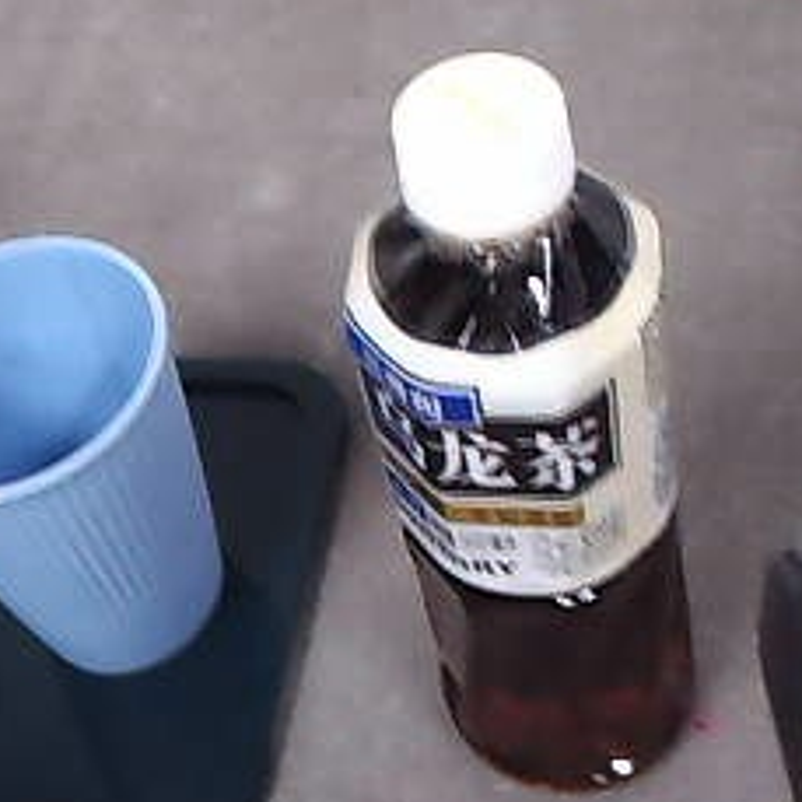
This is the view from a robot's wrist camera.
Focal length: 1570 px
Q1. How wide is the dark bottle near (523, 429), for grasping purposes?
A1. 5.6 centimeters.

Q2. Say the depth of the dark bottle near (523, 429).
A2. 28.6 centimeters.

